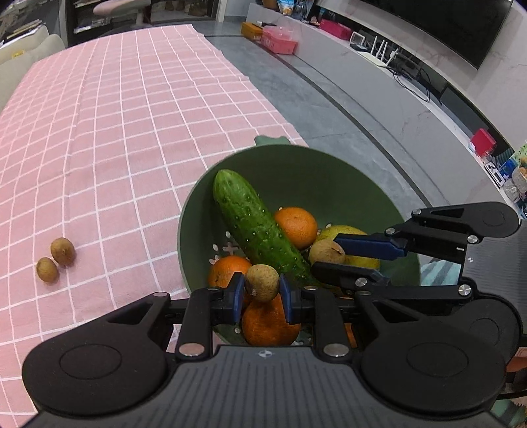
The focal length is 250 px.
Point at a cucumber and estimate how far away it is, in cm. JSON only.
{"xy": [264, 243], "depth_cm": 18.4}
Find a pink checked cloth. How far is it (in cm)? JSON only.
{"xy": [110, 128], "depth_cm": 29.8}
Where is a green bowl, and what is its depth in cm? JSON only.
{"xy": [288, 175], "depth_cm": 23.8}
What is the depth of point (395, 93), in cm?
114.7
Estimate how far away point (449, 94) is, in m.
1.134
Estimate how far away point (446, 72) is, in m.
0.971
